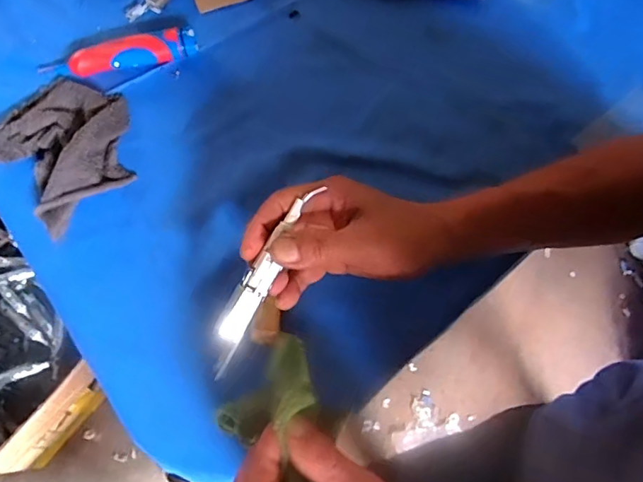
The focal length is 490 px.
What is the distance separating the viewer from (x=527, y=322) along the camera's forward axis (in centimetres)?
103.2

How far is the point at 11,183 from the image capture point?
44.3 centimetres

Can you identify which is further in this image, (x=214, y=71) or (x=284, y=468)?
(x=214, y=71)

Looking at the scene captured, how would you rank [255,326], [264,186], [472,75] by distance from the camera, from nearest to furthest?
1. [255,326]
2. [264,186]
3. [472,75]

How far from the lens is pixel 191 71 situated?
497mm

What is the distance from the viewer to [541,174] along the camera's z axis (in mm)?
380

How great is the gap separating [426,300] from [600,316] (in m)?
0.829

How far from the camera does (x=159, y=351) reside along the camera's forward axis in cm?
40.0

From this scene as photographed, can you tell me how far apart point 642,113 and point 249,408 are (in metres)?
0.463

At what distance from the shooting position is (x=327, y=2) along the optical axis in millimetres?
529

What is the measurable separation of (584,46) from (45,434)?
97.5 centimetres

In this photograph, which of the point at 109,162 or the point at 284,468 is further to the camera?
the point at 109,162

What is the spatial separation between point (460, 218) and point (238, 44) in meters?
0.315

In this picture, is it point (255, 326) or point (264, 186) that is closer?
point (255, 326)

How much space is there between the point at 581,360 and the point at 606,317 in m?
0.111

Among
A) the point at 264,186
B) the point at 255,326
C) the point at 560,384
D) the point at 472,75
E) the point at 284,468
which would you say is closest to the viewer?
the point at 284,468

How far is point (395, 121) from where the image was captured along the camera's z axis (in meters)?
0.478

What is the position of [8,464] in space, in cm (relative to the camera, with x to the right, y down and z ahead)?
(-49.1, 34.6, 80.2)

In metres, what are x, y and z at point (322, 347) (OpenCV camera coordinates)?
(0.000, 0.084, 0.407)

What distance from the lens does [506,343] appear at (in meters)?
1.025

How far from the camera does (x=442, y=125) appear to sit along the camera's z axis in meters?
0.477

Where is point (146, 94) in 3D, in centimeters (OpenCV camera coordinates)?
(-17.8, -15.0, 48.4)

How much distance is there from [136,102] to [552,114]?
16.38 inches
